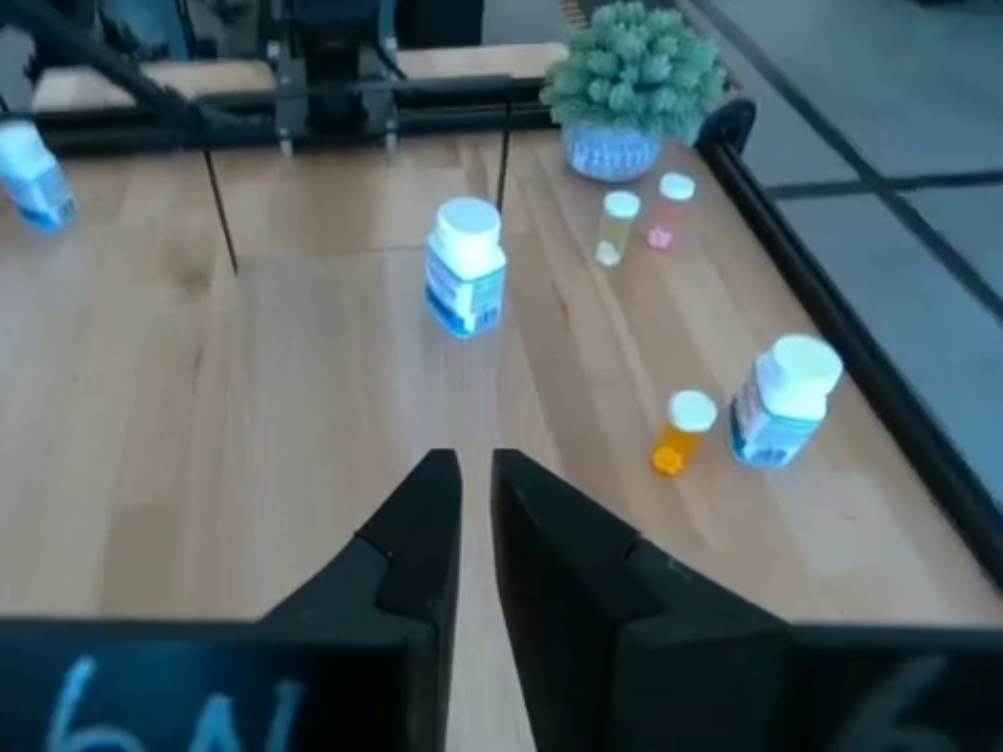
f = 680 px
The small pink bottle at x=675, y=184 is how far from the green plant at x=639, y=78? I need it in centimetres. It comes to 9.7 cm.
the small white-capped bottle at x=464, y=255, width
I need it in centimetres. 5.2 cm or so.
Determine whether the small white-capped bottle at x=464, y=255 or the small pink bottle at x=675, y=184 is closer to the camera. The small white-capped bottle, I think.
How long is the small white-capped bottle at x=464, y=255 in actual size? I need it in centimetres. Roughly 9.1 cm.
